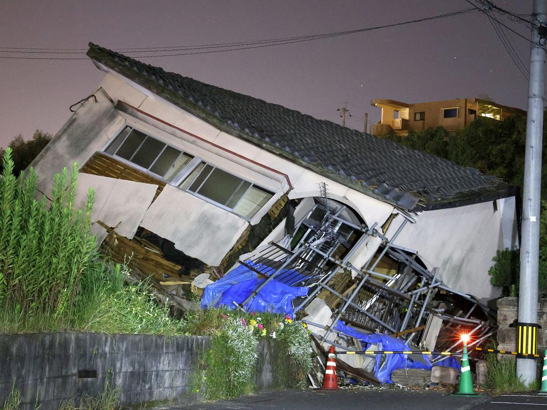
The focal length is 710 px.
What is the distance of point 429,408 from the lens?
10717 millimetres

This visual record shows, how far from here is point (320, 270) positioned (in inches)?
698

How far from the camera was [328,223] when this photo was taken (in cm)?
1737

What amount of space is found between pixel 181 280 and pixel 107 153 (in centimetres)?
404

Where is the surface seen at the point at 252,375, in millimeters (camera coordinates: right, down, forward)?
(-361, 2907, 12075)

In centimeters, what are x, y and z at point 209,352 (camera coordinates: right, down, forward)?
(-99, 226, 1082)

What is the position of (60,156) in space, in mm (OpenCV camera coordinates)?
(-5503, -1253, 18249)

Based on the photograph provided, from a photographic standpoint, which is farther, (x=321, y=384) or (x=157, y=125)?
(x=157, y=125)

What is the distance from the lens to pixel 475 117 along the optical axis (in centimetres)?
7143

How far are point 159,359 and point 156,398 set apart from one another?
0.51m

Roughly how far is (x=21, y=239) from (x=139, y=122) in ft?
36.5

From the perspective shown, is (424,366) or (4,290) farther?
(424,366)

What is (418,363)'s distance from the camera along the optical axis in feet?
56.7

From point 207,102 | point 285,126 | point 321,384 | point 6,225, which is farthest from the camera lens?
point 285,126

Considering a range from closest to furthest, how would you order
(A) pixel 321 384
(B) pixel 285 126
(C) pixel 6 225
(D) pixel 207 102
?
(C) pixel 6 225 < (A) pixel 321 384 < (D) pixel 207 102 < (B) pixel 285 126

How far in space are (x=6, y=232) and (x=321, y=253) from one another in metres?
10.6

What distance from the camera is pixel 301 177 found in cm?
1715

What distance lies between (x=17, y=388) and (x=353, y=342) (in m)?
11.3

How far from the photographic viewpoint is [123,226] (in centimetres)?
1766

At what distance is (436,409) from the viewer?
10.6 meters

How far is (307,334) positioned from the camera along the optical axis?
1473 cm

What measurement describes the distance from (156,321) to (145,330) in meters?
0.74

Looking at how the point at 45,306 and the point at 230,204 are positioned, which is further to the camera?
the point at 230,204
